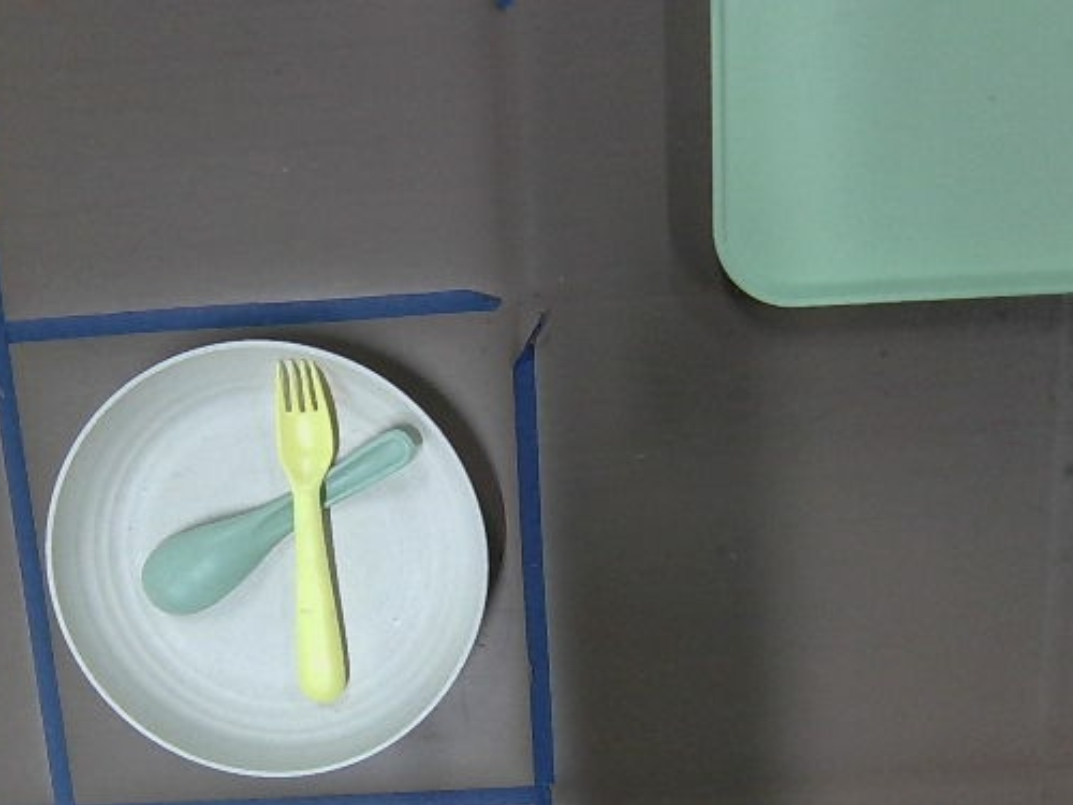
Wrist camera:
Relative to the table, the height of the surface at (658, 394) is zero centimetres.
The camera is forty-six centimetres above the table.
